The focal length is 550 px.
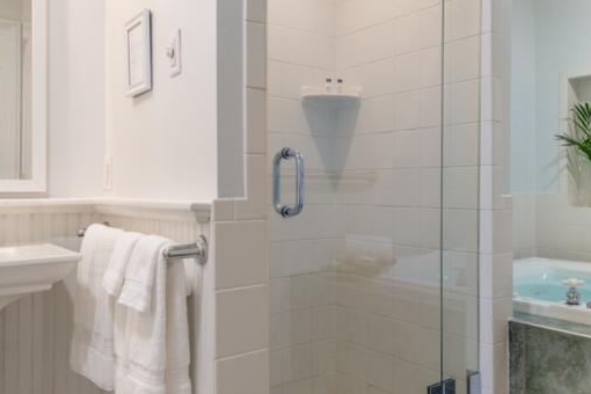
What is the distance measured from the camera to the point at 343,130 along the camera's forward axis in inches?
72.8

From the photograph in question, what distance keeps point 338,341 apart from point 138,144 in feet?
3.21

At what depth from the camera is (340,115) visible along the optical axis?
1.85 m

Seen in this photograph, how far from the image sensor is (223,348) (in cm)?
137

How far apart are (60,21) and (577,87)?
2943 millimetres

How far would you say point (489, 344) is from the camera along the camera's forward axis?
76.9 inches

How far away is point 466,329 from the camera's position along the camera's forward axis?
1979mm

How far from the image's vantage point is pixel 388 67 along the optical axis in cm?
192

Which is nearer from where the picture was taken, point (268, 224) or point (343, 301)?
point (268, 224)

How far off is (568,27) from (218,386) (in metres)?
3.19

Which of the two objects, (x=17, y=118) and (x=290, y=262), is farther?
(x=17, y=118)

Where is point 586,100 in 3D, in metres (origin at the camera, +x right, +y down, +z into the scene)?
(1.89, -0.62, 3.25)

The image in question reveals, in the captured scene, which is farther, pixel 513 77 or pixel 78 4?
pixel 513 77

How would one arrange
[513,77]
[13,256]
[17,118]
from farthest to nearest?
[513,77]
[17,118]
[13,256]

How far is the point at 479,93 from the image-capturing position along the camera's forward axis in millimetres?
1948

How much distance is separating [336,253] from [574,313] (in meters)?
0.91

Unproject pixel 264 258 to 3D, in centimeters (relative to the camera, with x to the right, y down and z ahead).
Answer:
(-6, 16, 144)

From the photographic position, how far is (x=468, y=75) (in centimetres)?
194

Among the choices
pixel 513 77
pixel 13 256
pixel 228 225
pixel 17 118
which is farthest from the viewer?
pixel 513 77

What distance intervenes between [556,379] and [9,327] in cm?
188

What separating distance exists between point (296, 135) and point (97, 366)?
89 cm

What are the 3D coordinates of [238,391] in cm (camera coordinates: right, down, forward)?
(-12, 47, 140)

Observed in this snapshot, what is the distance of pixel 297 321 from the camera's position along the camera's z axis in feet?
6.19
